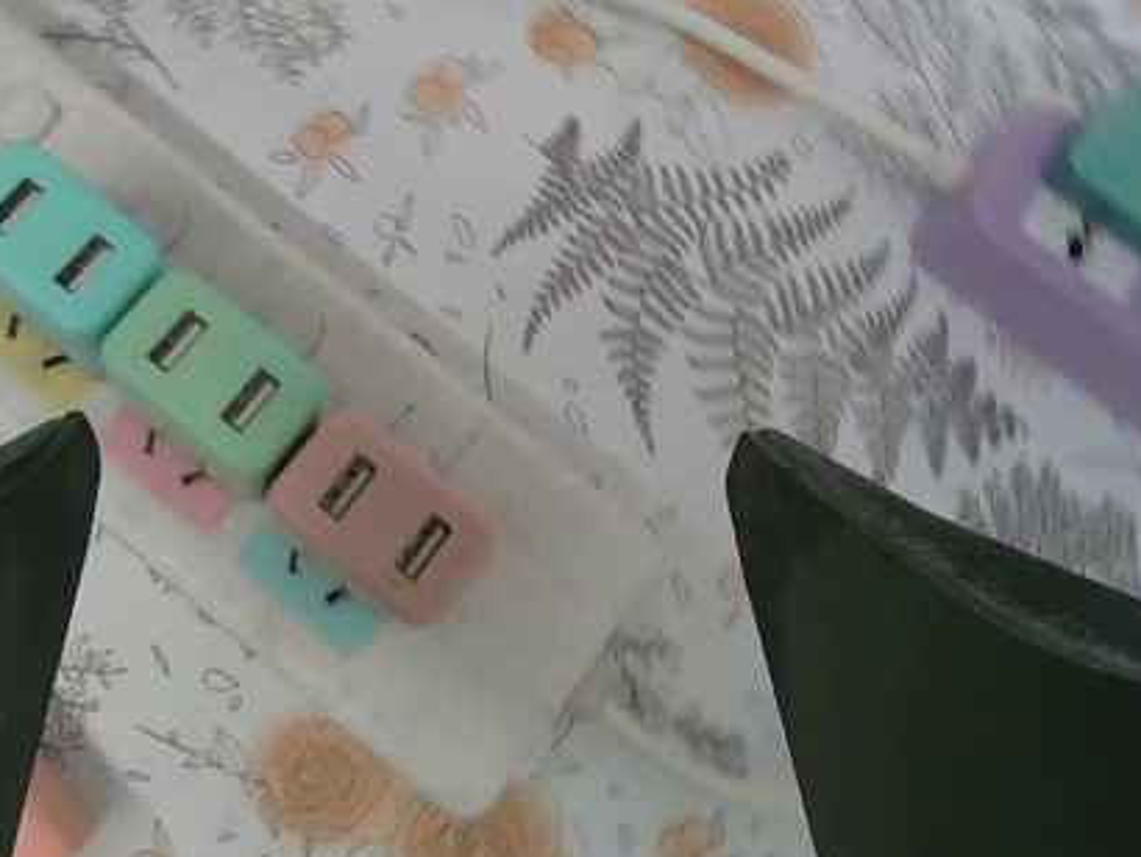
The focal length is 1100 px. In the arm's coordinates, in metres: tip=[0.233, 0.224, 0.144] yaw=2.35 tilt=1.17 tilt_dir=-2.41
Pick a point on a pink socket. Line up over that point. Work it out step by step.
Pink socket: pixel (357, 493)
Where the gripper would land: (378, 501)
Error right in the picture ≈ -0.004 m
Error up in the picture ≈ 0.002 m
Picture right, in the arm's axes = (cos(yaw), sin(yaw)) = (cos(2.35), sin(2.35)) = (-0.703, 0.711)
Picture up, in the arm's axes = (-sin(yaw), cos(yaw)) = (-0.711, -0.703)
Move = error right × picture right + error up × picture up = -0.004 × (-0.703, 0.711) + 0.002 × (-0.711, -0.703) = (0.001, -0.004) m
New position = tip + move = (0.233, 0.224) + (0.001, -0.004) = (0.234, 0.220) m
Distance to move = √(0.001² + (-0.004)²) = 0.004 m
Lined up before moving (within 0.02 m)? 0.004 < 0.02, so yes
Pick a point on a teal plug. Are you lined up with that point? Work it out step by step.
Teal plug: pixel (37, 235)
Where the gripper would land: (378, 501)
Error right in the picture ≈ -0.066 m
Error up in the picture ≈ 0.050 m
Picture right, in the arm's axes = (cos(yaw), sin(yaw)) = (cos(2.35), sin(2.35)) = (-0.703, 0.711)
Picture up, in the arm's axes = (-sin(yaw), cos(yaw)) = (-0.711, -0.703)
Move = error right × picture right + error up × picture up = -0.066 × (-0.703, 0.711) + 0.050 × (-0.711, -0.703) = (0.011, -0.082) m
New position = tip + move = (0.233, 0.224) + (0.011, -0.082) = (0.244, 0.142) m
Distance to move = √(0.011² + (-0.082)²) = 0.083 m
Lined up (within 0.02 m)? 0.083 ≥ 0.02, so no
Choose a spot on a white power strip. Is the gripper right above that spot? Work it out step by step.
White power strip: pixel (457, 699)
Where the gripper would land: (378, 501)
Error right in the picture ≈ 0.022 m
Error up in the picture ≈ -0.037 m
Picture right, in the arm's axes = (cos(yaw), sin(yaw)) = (cos(2.35), sin(2.35)) = (-0.703, 0.711)
Picture up, in the arm's axes = (-sin(yaw), cos(yaw)) = (-0.711, -0.703)
Move = error right × picture right + error up × picture up = 0.022 × (-0.703, 0.711) + (-0.037) × (-0.711, -0.703) = (0.011, 0.042) m
New position = tip + move = (0.233, 0.224) + (0.011, 0.042) = (0.244, 0.266) m
Distance to move = √(0.011² + 0.042²) = 0.043 m
Lined up (within 0.02 m)? 0.043 ≥ 0.02, so no
